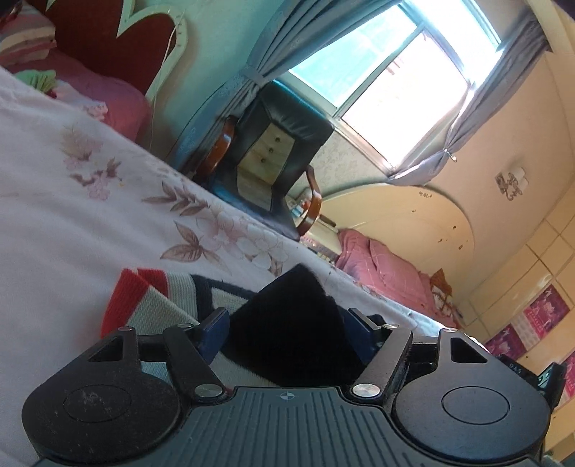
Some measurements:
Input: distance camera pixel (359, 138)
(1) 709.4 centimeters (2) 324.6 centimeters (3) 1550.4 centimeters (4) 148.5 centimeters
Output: (4)
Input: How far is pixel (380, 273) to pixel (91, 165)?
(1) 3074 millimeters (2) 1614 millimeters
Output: (2)
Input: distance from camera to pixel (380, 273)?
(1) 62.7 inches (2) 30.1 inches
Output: (1)
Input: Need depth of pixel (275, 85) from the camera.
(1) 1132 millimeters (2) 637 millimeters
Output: (1)
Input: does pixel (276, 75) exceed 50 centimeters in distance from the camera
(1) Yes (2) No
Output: (1)
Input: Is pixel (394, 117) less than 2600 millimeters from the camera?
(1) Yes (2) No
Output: (1)
